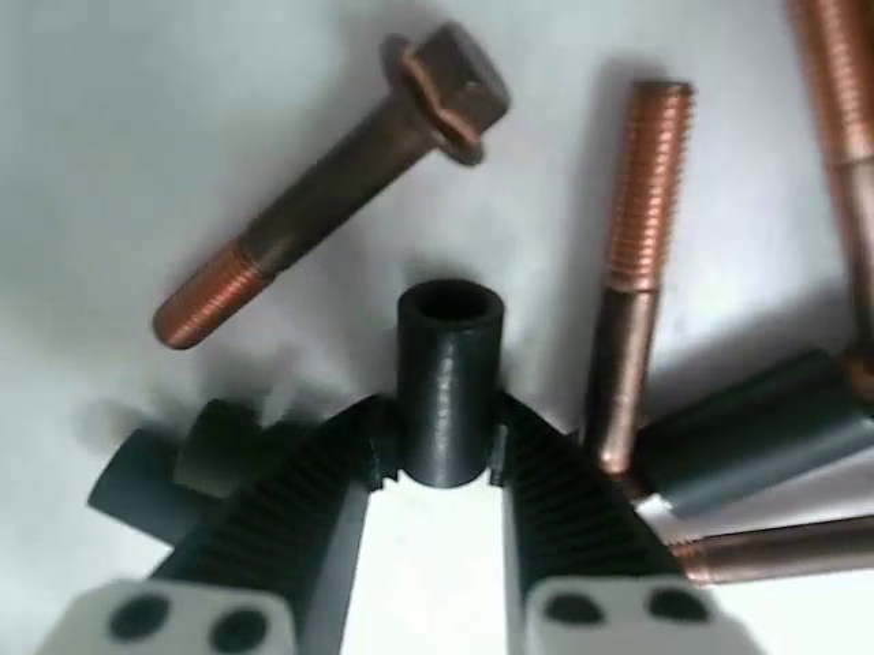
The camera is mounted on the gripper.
What width must the gripper clear to close on the black sleeve (inches)? Just the number.
Answer: 0.7
How long is the black sleeve at its longest point (inches)? Just the number.
Answer: 1.6
how far away is the black sleeve from the camera in this shot
Report lengths in inches. Just the number.
Answer: 4.2
How far is the hex-headed bolt at (335, 184) from the black sleeve at (451, 375) (inches)? Just the number.
Answer: 1.5
